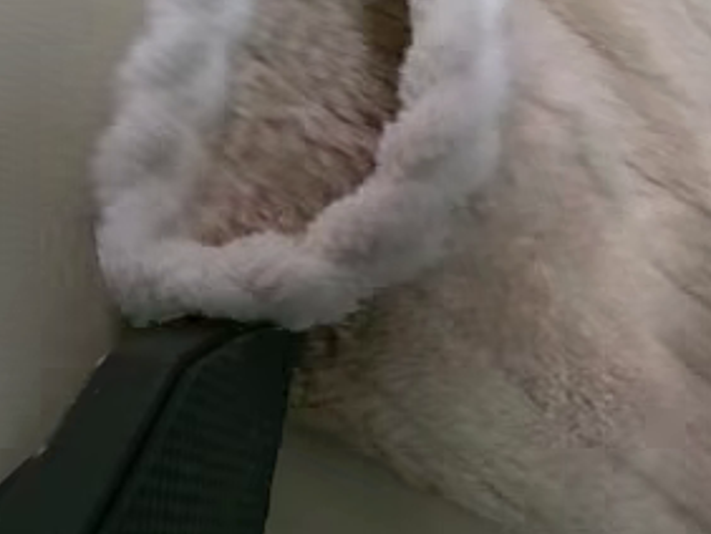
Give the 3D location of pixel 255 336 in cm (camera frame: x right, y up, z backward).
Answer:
(-0.8, -0.6, -8.3)

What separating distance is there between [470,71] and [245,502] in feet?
0.14

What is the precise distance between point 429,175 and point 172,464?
3.2cm

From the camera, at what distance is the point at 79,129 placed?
0.326ft

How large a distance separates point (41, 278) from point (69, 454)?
3.1cm

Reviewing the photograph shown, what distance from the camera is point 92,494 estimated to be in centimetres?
6.6

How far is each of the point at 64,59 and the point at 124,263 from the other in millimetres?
22

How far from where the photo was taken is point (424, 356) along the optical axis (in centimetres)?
10.4

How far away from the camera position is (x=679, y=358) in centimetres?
12.9

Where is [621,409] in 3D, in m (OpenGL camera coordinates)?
(0.033, -0.018, -0.120)

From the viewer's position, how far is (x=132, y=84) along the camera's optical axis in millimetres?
99

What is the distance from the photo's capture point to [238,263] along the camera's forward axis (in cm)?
8.6

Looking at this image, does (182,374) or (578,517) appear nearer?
(182,374)

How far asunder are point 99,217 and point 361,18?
3.3 cm

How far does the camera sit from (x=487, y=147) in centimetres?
8.9

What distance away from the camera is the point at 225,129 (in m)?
0.10

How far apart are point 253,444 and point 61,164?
0.03 m

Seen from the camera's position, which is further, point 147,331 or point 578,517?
point 578,517

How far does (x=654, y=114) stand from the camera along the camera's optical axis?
0.14 m

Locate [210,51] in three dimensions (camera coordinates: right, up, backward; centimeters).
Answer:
(-1.4, 2.1, -9.9)

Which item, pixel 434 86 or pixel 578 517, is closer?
pixel 434 86
